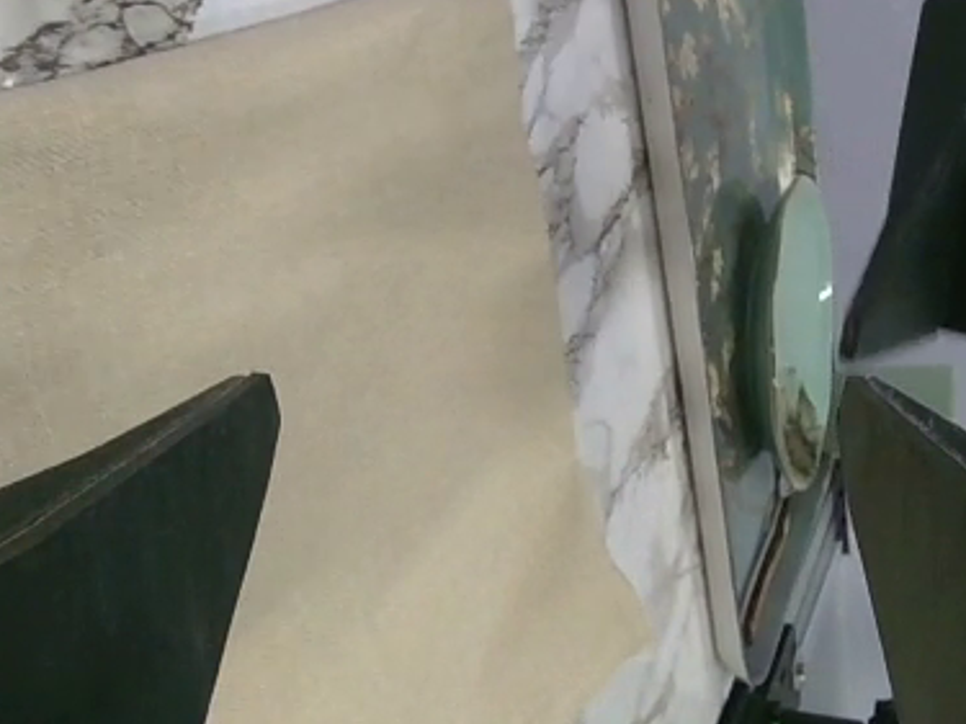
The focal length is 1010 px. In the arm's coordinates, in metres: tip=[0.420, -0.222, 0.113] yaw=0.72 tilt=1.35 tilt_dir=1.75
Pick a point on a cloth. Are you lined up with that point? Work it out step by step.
Cloth: pixel (9, 274)
Where the gripper would land, going straight down: (94, 397)
Gap right in the picture ≈ -0.018 m
Gap up in the picture ≈ 0.021 m
Picture right, in the arm's axes = (cos(yaw), sin(yaw)) = (cos(0.72), sin(0.72)) = (0.752, 0.659)
Picture up, in the arm's axes = (-sin(yaw), cos(yaw)) = (-0.659, 0.752)
Move = gap right * picture right + gap up * picture up = -0.018 * (0.752, 0.659) + 0.021 * (-0.659, 0.752) = (-0.027, 0.004) m
New position = tip + move = (0.420, -0.222) + (-0.027, 0.004) = (0.393, -0.218) m
Distance to move = sqrt((-0.027)^2 + 0.004^2) = 0.027 m
Lined up (within 0.02 m)? 0.027 >= 0.02, so no
